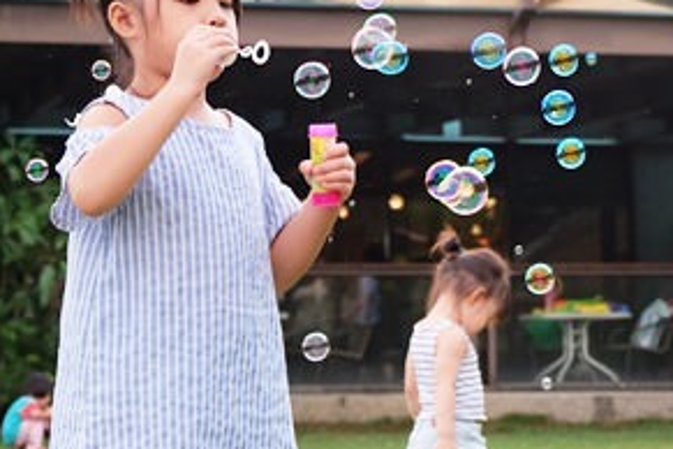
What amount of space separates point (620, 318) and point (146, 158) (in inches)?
614

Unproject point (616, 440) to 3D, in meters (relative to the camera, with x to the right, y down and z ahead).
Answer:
(2.13, 1.64, 16.59)

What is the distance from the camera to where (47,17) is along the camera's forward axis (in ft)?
53.9

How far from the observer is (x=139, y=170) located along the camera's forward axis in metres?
3.39

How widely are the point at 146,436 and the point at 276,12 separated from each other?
44.2ft

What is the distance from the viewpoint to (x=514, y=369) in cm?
1850

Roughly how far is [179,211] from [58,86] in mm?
16817

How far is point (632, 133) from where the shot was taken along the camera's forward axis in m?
25.4

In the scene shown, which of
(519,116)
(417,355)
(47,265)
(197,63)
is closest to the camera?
(197,63)

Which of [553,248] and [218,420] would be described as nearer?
[218,420]

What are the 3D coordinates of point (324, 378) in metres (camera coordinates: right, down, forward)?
(-0.10, 1.28, 17.99)

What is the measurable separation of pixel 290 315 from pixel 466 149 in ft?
24.2

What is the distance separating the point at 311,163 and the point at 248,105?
1864 centimetres

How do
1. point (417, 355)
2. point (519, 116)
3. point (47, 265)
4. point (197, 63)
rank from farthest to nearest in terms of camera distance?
point (519, 116)
point (47, 265)
point (417, 355)
point (197, 63)

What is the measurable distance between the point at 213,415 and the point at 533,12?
540 inches

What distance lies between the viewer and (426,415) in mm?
7616

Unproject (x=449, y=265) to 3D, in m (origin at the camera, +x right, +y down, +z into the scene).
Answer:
(0.40, 0.14, 7.69)

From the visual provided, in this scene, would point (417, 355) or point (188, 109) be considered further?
point (417, 355)

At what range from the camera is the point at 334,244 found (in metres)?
24.5

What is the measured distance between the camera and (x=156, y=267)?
11.7 ft

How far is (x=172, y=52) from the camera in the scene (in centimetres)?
359

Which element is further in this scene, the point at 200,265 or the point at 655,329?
the point at 655,329

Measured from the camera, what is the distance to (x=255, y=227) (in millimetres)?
3688
